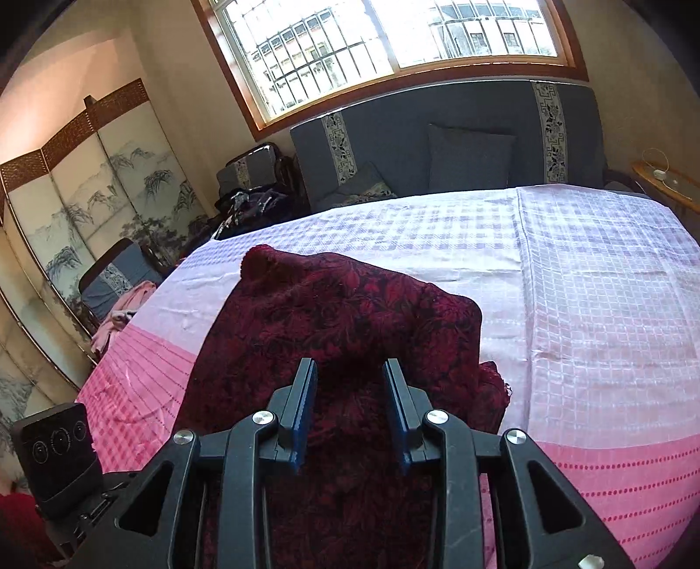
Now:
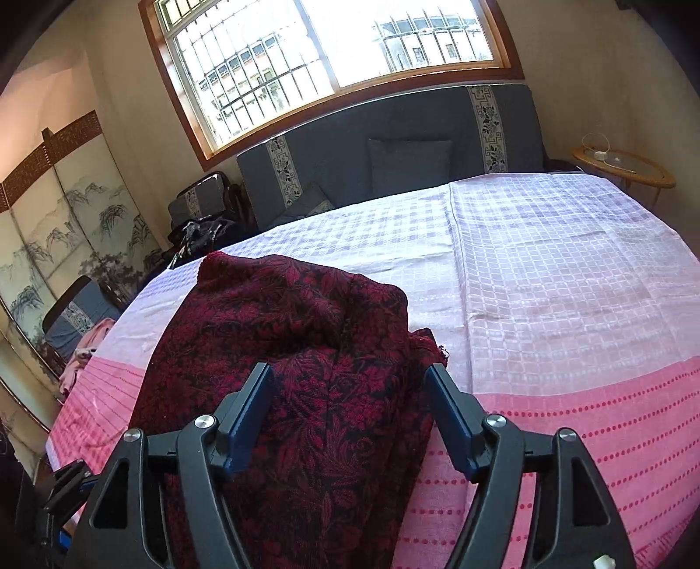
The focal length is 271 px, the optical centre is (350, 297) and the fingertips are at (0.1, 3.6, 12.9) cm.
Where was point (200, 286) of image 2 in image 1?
[244, 285]
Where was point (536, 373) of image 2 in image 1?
[584, 424]
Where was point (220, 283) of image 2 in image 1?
[266, 283]
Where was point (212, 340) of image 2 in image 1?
[261, 361]
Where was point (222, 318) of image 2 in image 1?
[270, 334]
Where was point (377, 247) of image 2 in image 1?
[442, 251]
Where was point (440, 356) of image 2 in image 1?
[505, 396]
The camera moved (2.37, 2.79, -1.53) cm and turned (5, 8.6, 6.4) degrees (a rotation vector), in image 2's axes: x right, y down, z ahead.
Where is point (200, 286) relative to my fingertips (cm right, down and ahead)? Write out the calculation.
Match in image 1: (244, 285)
Lens distortion: noticeable, but triangulation still works here
Without the rotation = (244, 285) rotated by (-5, -8.6, -6.4) degrees = (194, 324)
Parallax in y = 324 - 286 = 38 px
Pixels from centre = 324 - 297 = 27 px
Depth = (focal length * move down - pixels from centre * move ahead) / parallax = (271 * 2.79 - 27 * (-1.53)) / 38 = (756.09 - (-41.31)) / 38 = 797.4 / 38 = 21.0 cm
Right of the camera: about -13.0 cm
Down from the camera: about -1.0 cm
Offset = (right, down, depth) - fingertips = (-13.0, -1.0, 21.0) - (0.1, 3.6, 12.9) = (-13.1, -4.6, 8.1) cm
Between the fingers? no
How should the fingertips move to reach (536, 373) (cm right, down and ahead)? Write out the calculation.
Match in image 1: (584, 424)
Lens distortion: too large to triangulate
Depth by eye: about 14.8 cm
Right of the camera: about 12.7 cm
Down from the camera: about 5.2 cm
Offset = (right, down, depth) - fingertips = (12.7, 5.2, 14.8) - (0.1, 3.6, 12.9) = (12.6, 1.6, 1.9) cm
Between the fingers? no
